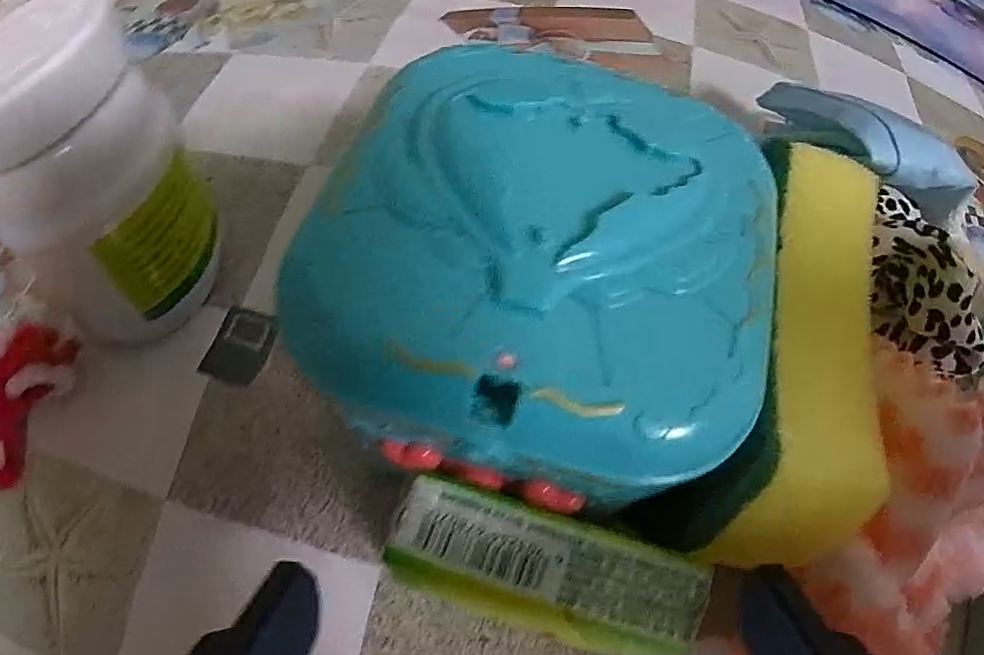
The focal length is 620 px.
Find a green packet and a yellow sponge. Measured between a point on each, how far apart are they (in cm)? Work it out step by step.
Green packet: pixel (542, 569), depth ≈ 11.4 cm
Yellow sponge: pixel (822, 368), depth ≈ 10.9 cm
Difference in the image plane ≈ 6.6 cm
Depth difference = 11.4 - 10.9 = 0.5 cm
Straight-line distance = sqrt(difference in the image plane^2 + depth difference^2) = sqrt(6.6^2 + 0.5^2) = 6.6 cm
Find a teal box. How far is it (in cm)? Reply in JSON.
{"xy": [527, 281], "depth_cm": 8.8}
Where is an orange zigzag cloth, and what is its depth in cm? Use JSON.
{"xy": [936, 522], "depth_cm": 11.3}
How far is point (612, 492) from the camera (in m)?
0.101
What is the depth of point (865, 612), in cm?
11.2
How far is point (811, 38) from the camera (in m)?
0.262
